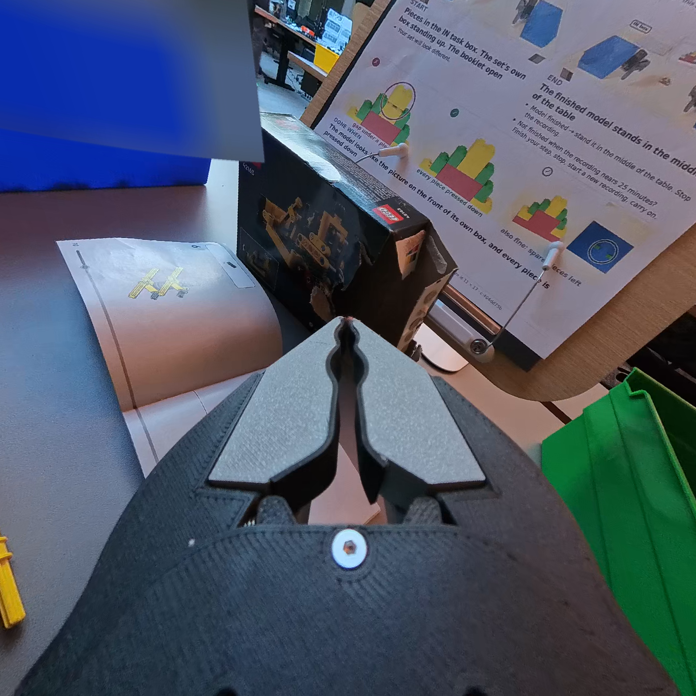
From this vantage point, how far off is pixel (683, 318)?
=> The camera is 48 inches from pixel (683, 318).
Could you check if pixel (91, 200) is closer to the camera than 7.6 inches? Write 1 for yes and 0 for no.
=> 0
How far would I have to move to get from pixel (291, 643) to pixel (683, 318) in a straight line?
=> Straight line: 73 inches.
